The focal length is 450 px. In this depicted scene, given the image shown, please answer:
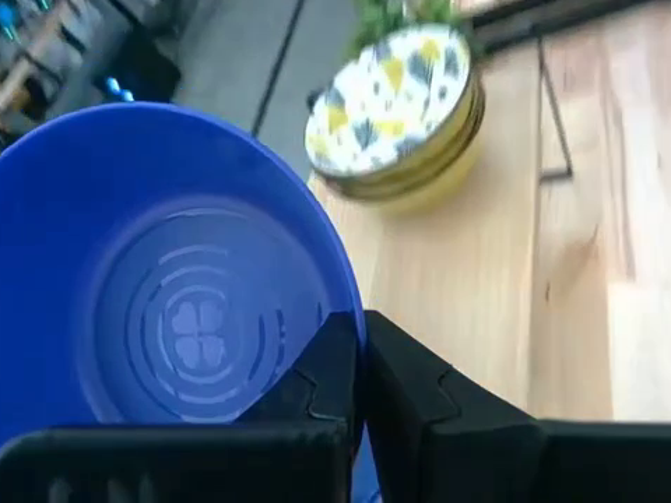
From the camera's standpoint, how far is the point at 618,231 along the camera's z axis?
41.6cm

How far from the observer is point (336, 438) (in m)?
0.04

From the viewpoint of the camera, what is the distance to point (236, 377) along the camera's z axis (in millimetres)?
140

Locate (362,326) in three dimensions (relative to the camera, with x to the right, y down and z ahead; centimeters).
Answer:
(0.5, 1.5, 9.2)

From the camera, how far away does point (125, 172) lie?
130mm

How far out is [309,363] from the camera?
76mm

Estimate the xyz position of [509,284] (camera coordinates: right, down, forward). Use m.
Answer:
(0.107, 0.020, 0.284)

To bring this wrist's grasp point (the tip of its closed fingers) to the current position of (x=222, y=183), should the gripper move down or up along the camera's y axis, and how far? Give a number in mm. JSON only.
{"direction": "up", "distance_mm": 40}

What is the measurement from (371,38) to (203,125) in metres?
0.46

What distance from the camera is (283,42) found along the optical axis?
2658mm

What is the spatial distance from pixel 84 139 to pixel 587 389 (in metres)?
0.39

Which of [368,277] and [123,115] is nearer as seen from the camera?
[123,115]

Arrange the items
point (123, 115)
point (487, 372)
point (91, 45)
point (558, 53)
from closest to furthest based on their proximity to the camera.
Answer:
point (123, 115), point (487, 372), point (558, 53), point (91, 45)

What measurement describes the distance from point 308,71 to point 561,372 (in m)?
2.20

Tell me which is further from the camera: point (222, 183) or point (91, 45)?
point (91, 45)

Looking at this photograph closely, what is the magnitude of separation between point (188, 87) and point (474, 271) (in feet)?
10.73

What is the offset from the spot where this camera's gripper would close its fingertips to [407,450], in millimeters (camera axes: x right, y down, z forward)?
(5, 10, -41)

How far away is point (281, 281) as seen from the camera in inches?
5.47

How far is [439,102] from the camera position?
31.9 centimetres

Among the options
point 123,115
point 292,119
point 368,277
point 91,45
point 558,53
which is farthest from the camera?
point 91,45

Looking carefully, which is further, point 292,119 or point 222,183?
point 292,119

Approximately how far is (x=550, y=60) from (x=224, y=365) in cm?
57.8

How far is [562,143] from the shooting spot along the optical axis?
1.618 ft

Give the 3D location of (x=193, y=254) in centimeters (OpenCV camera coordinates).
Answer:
(-4.6, 0.1, 14.4)

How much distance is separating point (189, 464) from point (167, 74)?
3427 mm

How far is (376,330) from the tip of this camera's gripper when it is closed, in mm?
16

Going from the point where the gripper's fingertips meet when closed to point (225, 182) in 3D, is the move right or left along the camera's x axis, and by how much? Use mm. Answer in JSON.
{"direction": "left", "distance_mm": 38}
